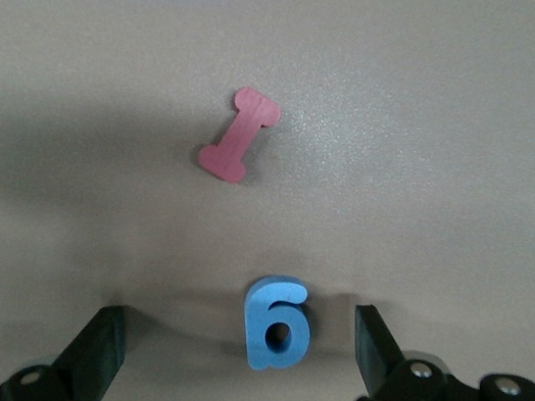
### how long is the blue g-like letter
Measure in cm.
Roughly 3.3 centimeters

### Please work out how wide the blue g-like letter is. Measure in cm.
Roughly 2.2 centimeters

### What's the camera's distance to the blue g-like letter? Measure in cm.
Roughly 14.1 centimeters

